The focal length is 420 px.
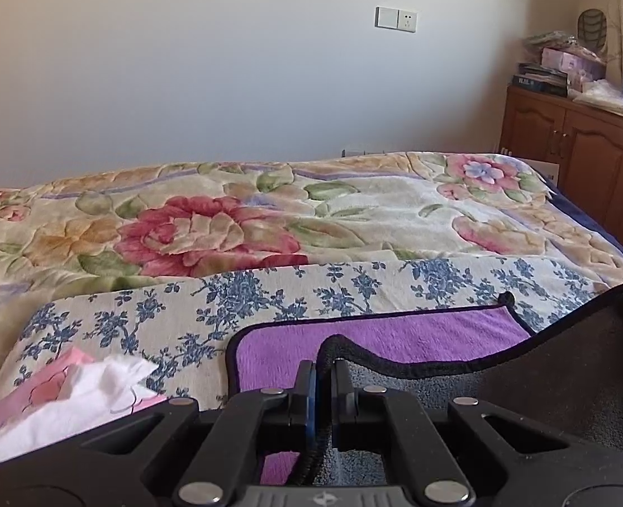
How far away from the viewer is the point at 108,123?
4.412 ft

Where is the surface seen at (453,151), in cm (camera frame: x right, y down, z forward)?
(61.1, -44.8, 169.8)

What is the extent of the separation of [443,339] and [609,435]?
189 mm

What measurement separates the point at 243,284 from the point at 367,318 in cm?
13.3

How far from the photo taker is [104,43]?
3.963ft

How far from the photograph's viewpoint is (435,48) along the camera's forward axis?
148.2 cm

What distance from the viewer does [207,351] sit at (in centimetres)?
32.7

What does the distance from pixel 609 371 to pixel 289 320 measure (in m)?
0.260

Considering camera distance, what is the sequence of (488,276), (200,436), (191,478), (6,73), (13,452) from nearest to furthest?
(191,478), (200,436), (13,452), (488,276), (6,73)

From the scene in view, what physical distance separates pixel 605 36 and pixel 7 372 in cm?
215.2

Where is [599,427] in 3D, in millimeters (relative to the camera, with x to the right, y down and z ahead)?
(156, 93, 171)

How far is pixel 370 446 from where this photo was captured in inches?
3.69

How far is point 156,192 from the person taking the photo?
0.687 meters

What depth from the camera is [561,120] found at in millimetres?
1326

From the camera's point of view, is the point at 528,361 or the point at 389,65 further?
the point at 389,65

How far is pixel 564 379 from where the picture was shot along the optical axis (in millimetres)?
195

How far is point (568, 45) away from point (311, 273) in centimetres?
160.4

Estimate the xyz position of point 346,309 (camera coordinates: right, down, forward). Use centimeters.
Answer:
(3.4, 5.3, 39.7)

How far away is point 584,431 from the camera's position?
0.173 meters

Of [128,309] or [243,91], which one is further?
[243,91]

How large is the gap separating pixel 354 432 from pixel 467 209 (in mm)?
690

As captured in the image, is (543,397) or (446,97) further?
(446,97)

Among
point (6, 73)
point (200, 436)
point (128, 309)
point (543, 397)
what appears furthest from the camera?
point (6, 73)
